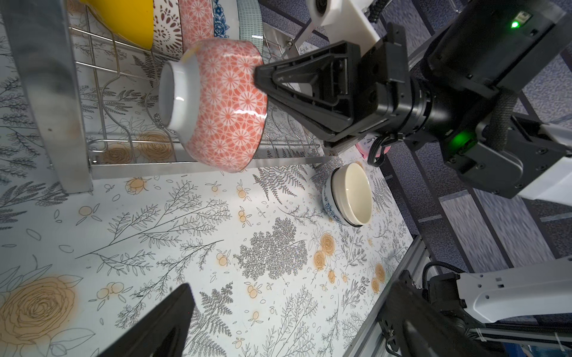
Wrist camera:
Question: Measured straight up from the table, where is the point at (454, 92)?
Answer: 10.5 inches.

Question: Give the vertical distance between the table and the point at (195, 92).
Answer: 6.0 inches.

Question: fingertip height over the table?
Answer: 7.4 inches.

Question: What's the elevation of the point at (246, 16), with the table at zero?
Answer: 4.9 inches.

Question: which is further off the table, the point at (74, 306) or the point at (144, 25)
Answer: The point at (144, 25).

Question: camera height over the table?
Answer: 10.7 inches.

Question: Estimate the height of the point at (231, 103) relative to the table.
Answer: 6.5 inches.

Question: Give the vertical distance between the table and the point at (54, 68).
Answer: 5.9 inches.

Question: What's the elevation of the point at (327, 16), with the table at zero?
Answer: 8.6 inches.

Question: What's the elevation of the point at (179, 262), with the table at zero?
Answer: 0.0 inches.

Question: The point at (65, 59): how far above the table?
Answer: 6.0 inches.

